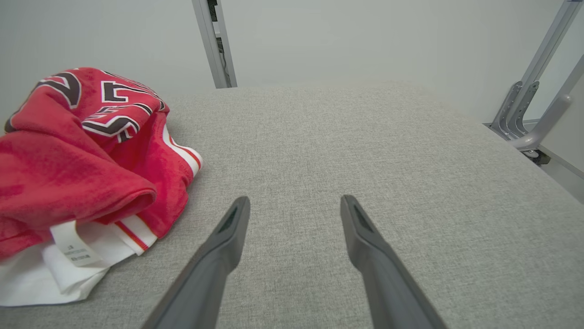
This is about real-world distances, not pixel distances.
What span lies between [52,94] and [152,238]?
11.8 cm

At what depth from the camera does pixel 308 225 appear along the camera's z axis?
0.566 ft

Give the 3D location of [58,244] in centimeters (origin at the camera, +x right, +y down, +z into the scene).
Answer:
(-14.0, 3.8, 12.9)

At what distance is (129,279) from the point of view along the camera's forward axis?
0.144 meters

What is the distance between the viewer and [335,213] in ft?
0.591

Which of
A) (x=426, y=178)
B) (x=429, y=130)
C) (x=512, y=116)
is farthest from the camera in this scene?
(x=512, y=116)

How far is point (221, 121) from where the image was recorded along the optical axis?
286 millimetres

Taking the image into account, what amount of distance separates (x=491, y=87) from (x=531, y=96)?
163 mm

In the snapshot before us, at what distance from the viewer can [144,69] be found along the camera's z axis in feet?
2.045

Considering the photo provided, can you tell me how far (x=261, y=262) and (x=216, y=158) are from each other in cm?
12.3

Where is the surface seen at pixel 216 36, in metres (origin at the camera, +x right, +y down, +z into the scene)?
(-0.208, -0.397, 0.611)

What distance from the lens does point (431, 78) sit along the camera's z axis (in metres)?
0.724

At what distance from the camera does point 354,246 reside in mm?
84

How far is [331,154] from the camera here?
0.233 meters

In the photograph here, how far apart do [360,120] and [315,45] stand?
47.1 cm

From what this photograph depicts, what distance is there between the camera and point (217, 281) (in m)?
0.070

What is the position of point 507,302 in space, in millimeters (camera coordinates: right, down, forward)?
(131, 74, 130)

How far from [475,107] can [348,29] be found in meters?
0.571

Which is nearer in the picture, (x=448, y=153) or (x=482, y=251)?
(x=482, y=251)

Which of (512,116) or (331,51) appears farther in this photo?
(512,116)

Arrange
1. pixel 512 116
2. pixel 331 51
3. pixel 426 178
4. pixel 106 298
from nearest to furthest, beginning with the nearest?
pixel 106 298 < pixel 426 178 < pixel 331 51 < pixel 512 116

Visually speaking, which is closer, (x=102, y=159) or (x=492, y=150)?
(x=102, y=159)

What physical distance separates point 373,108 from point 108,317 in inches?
13.51
